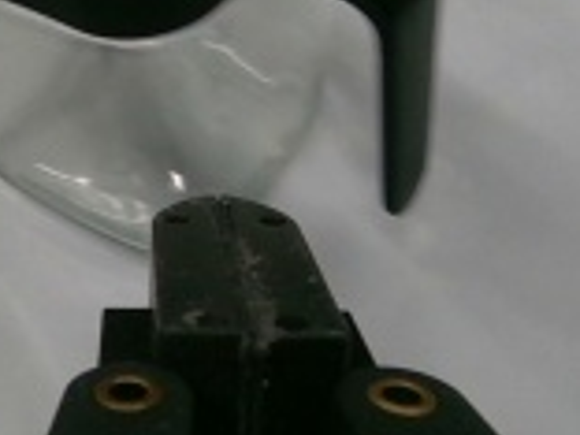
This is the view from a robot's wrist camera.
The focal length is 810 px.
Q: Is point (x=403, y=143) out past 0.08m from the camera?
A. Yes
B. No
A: A.
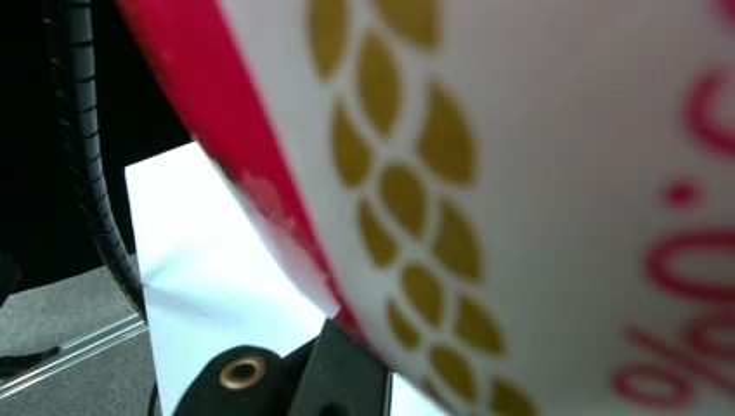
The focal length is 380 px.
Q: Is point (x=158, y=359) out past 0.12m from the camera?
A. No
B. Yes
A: B.
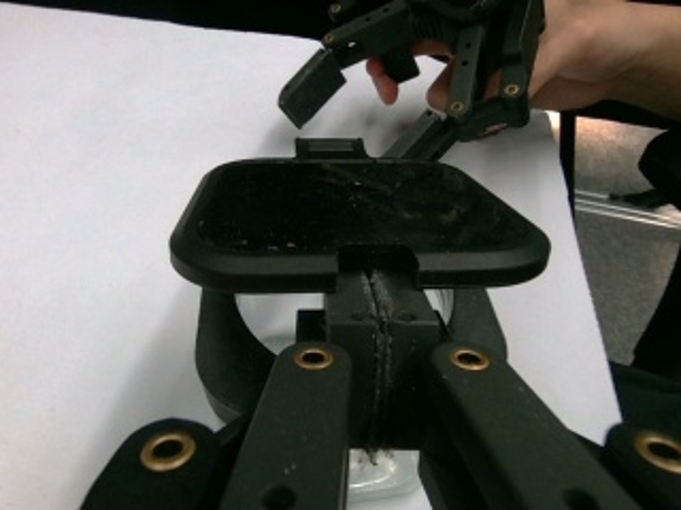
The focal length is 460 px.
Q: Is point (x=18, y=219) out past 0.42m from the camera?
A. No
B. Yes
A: A.
